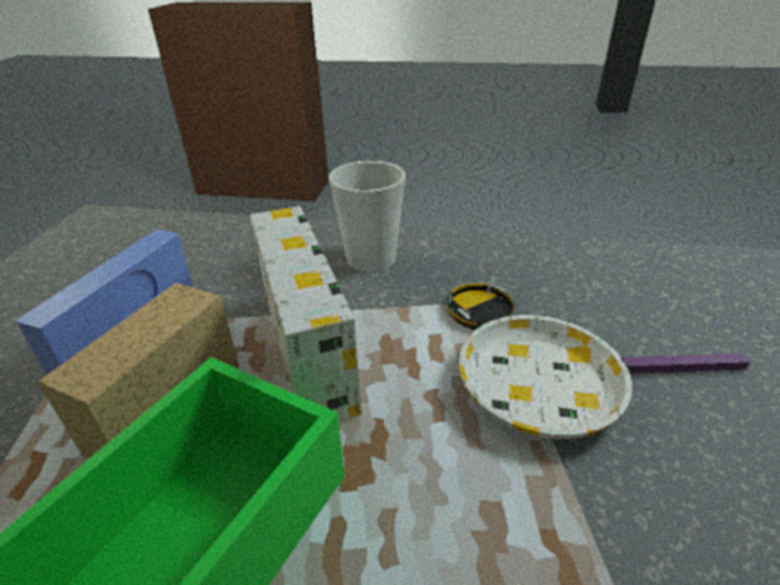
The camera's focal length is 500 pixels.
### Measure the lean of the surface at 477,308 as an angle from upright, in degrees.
approximately 90 deg

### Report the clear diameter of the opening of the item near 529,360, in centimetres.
approximately 12.9 centimeters

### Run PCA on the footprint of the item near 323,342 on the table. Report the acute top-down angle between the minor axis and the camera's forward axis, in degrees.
approximately 70 deg

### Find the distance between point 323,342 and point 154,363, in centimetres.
approximately 12.3 centimeters

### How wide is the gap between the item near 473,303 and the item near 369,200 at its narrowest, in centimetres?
approximately 9.1 centimeters

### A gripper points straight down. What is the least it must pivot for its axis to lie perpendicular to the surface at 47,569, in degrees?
approximately 90 deg

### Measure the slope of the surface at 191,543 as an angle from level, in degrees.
approximately 0 deg

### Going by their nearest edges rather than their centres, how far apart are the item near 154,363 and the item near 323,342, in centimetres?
approximately 3.9 centimeters

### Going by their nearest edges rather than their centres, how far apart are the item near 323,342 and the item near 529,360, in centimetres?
approximately 8.4 centimeters

